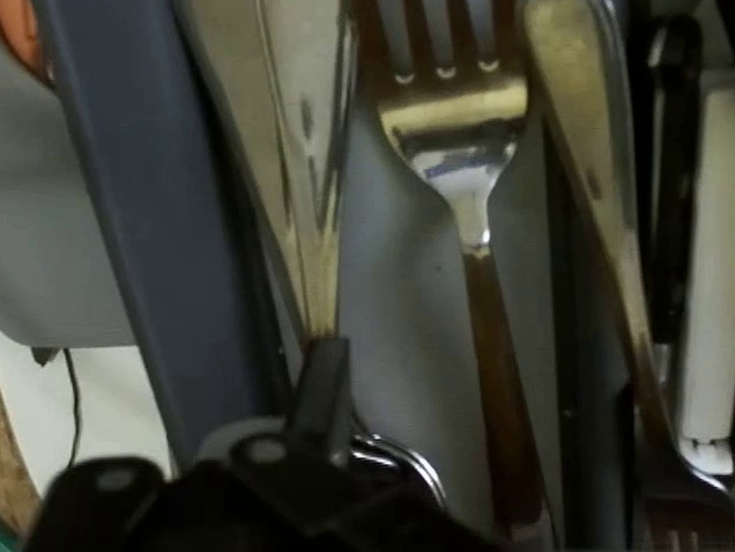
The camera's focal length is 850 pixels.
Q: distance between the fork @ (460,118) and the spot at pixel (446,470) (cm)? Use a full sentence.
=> The real-world distance between the fork @ (460,118) and the spot at pixel (446,470) is approximately 12cm.
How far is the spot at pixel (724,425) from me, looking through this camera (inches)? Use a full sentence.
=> The distance between the lens and the spot at pixel (724,425) is 9in.
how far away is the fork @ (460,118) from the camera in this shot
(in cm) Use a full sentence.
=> In this image, the depth of the fork @ (460,118) is roughly 22cm.
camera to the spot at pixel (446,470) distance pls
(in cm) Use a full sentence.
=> The spot at pixel (446,470) has a depth from the camera of 27cm.
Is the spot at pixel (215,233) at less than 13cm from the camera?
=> no
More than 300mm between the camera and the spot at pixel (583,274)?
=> no
